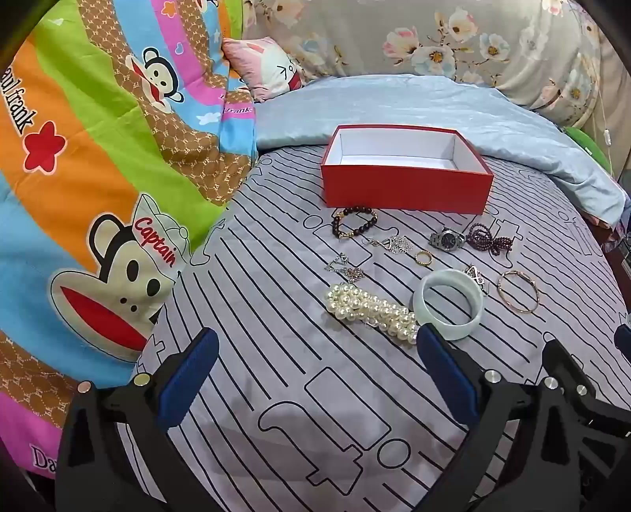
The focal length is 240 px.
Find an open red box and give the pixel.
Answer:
(406, 189)

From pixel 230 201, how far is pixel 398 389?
36.0 centimetres

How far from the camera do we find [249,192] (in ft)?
1.284

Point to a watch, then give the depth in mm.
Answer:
(448, 238), 248 mm

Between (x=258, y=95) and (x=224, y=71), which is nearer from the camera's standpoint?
(x=224, y=71)

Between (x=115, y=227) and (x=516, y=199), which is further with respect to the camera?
(x=516, y=199)

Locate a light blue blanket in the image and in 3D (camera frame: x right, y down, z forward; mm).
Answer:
[434, 106], at (362, -455, 573)

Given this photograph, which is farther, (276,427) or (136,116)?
(136,116)

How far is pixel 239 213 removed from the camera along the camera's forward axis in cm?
35.2

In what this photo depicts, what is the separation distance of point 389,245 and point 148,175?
35.7cm

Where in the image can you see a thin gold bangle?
(509, 303)

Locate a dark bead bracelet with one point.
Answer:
[353, 223]

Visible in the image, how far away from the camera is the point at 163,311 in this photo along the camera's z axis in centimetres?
25.0

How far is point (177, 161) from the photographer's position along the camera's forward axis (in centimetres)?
39.4

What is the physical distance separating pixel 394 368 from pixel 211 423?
16.6 centimetres

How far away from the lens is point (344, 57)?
2.880 ft

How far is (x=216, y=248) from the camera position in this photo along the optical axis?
30.4 cm

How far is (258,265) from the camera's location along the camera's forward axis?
277 millimetres

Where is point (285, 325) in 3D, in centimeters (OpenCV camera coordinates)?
(-2.9, 6.6, 22.3)

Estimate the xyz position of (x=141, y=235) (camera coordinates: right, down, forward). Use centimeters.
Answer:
(-23.4, -2.7, 26.6)

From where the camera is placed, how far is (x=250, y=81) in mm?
769

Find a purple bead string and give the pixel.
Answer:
[489, 238]

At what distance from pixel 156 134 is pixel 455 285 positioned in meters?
0.502
